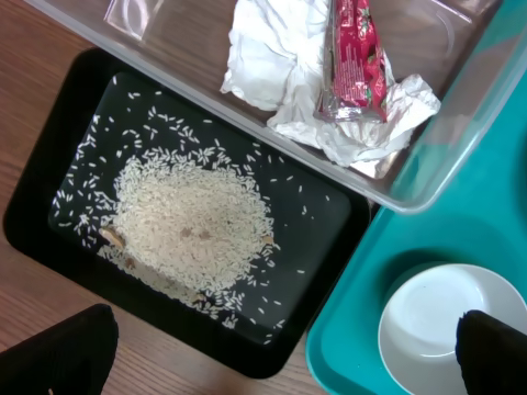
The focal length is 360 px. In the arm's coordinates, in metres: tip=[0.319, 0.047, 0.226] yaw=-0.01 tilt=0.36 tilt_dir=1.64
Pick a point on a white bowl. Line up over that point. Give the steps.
White bowl: at (455, 289)
Going straight down, the gripper lands at: (296, 212)
Error right in the picture ≈ 0.145 m
Error up in the picture ≈ -0.069 m
Picture right, in the arm's axes = (cos(yaw), sin(yaw)) = (cos(-0.01), sin(-0.01)) = (1.000, -0.010)
Picture up, in the arm's axes = (-sin(yaw), cos(yaw)) = (0.010, 1.000)
Move = error right * picture right + error up * picture up = 0.145 * (1.000, -0.010) + (-0.069) * (0.010, 1.000) = (0.144, -0.070) m
New position = tip + move = (0.319, 0.047) + (0.144, -0.070) = (0.463, -0.023) m
Distance to move = sqrt(0.144^2 + (-0.070)^2) = 0.160 m
Lined up before the move (within 0.02 m)? 0.160 >= 0.02, so no
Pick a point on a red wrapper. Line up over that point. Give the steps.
Red wrapper: at (355, 89)
Going straight down, the gripper lands at: (296, 212)
Error right in the picture ≈ 0.042 m
Error up in the picture ≈ 0.097 m
Picture right, in the arm's axes = (cos(yaw), sin(yaw)) = (cos(-0.01), sin(-0.01)) = (1.000, -0.010)
Picture up, in the arm's axes = (-sin(yaw), cos(yaw)) = (0.010, 1.000)
Move = error right * picture right + error up * picture up = 0.042 * (1.000, -0.010) + 0.097 * (0.010, 1.000) = (0.043, 0.097) m
New position = tip + move = (0.319, 0.047) + (0.043, 0.097) = (0.362, 0.144) m
Distance to move = sqrt(0.043^2 + 0.097^2) = 0.106 m
Lined up before the move (within 0.02 m)? 0.106 >= 0.02, so no
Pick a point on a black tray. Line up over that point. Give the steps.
Black tray: at (242, 352)
Going straight down, the gripper lands at: (296, 212)
Error right in the picture ≈ -0.050 m
Error up in the picture ≈ -0.132 m
Picture right, in the arm's axes = (cos(yaw), sin(yaw)) = (cos(-0.01), sin(-0.01)) = (1.000, -0.010)
Picture up, in the arm's axes = (-sin(yaw), cos(yaw)) = (0.010, 1.000)
Move = error right * picture right + error up * picture up = -0.050 * (1.000, -0.010) + (-0.132) * (0.010, 1.000) = (-0.051, -0.132) m
New position = tip + move = (0.319, 0.047) + (-0.051, -0.132) = (0.268, -0.085) m
Distance to move = sqrt((-0.051)^2 + (-0.132)^2) = 0.142 m
Lined up before the move (within 0.02 m)? 0.142 >= 0.02, so no
